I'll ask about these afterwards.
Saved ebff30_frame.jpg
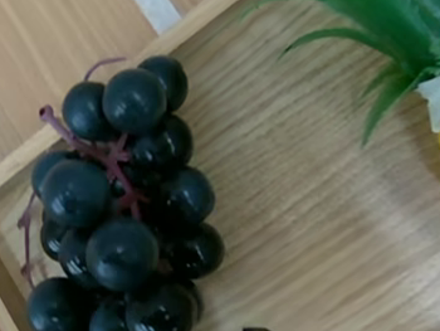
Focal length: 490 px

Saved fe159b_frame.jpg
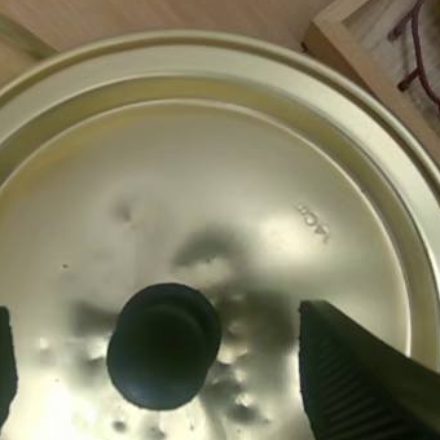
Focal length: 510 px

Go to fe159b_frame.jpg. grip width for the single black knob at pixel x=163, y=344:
0.024 m
